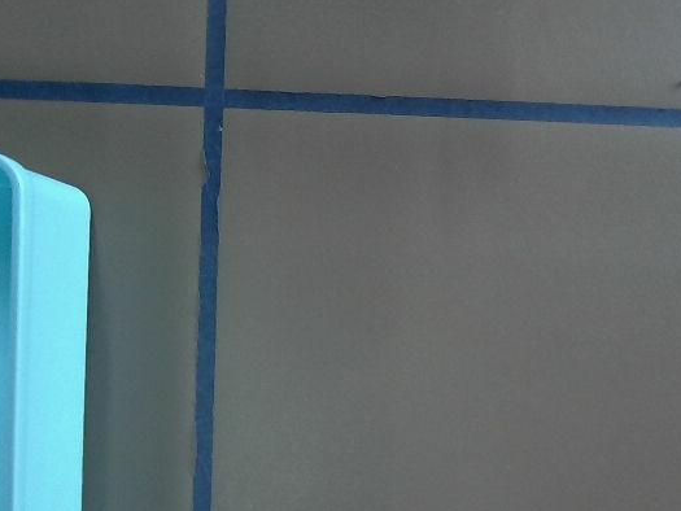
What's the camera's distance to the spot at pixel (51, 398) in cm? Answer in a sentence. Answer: The camera's distance to the spot at pixel (51, 398) comes out to 26.8 cm.
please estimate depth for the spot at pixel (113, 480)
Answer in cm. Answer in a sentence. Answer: The camera depth at the spot at pixel (113, 480) is 33.0 cm.
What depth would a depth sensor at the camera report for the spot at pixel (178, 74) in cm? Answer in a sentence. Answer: The distance from the camera to the spot at pixel (178, 74) is 31.9 cm.
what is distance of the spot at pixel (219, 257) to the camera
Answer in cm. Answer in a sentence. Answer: The spot at pixel (219, 257) sits 32.7 cm from the camera.
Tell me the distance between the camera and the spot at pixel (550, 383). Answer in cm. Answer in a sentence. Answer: The camera is separated from the spot at pixel (550, 383) by 34.4 cm.
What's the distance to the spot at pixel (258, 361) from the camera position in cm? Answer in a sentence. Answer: The spot at pixel (258, 361) sits 33.2 cm from the camera.
